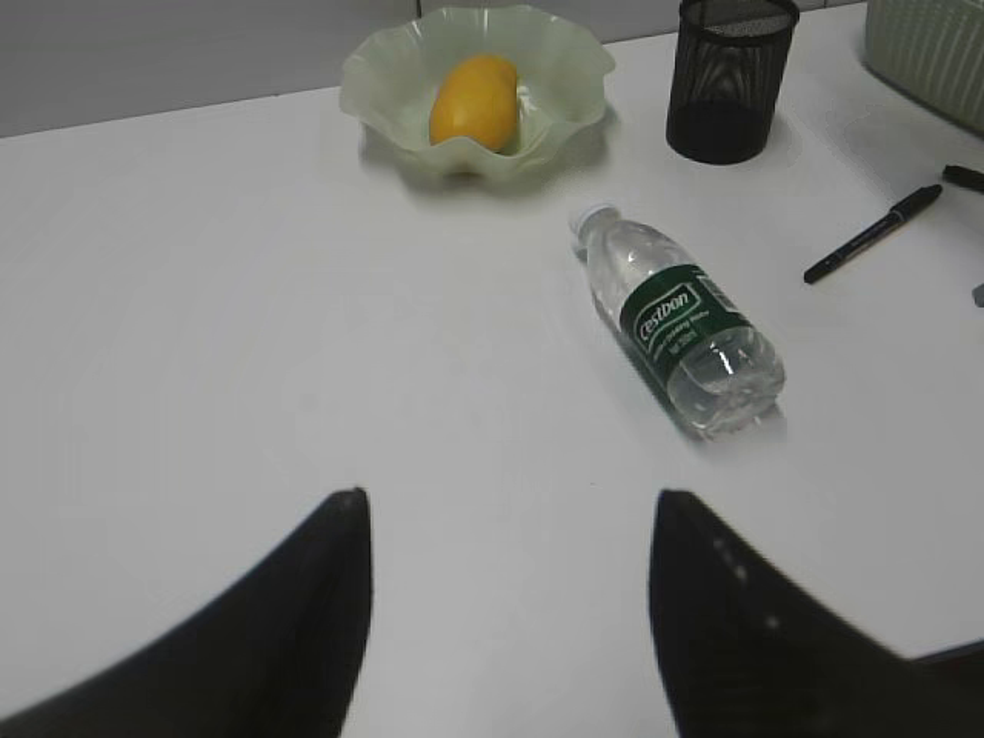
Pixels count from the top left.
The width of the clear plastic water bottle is 2.2 inches.
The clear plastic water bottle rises 2.2 inches from the tabletop.
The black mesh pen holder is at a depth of 20.6 inches.
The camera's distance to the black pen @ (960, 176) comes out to 21.5 inches.
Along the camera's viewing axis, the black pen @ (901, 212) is 20.4 inches out.
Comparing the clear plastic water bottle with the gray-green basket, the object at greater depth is the gray-green basket.
